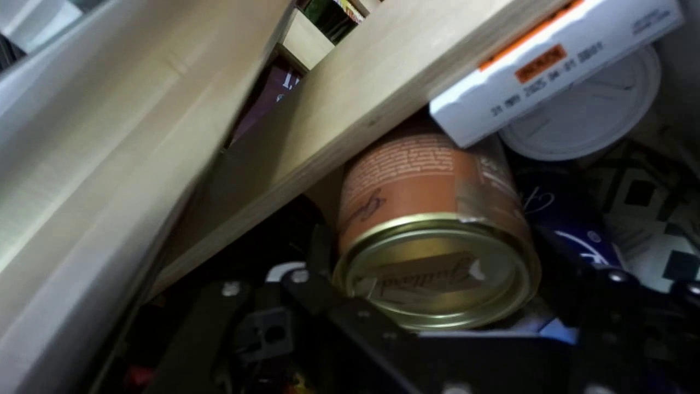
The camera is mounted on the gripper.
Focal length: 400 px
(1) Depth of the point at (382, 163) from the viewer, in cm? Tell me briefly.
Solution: The depth of the point at (382, 163) is 15.2 cm.
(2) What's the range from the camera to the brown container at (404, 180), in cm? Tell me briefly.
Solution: The distance from the camera to the brown container at (404, 180) is 14.0 cm.
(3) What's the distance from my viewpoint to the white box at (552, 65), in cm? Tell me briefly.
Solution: The white box at (552, 65) lies at roughly 12.5 cm from the camera.
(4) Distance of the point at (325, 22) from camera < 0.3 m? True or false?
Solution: false
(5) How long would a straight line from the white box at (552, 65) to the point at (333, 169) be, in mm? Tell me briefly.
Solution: Between the white box at (552, 65) and the point at (333, 169), the distance is 91 mm.
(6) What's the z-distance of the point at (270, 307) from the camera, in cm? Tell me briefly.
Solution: Seen from the camera, the point at (270, 307) lies at a depth of 11.2 cm.
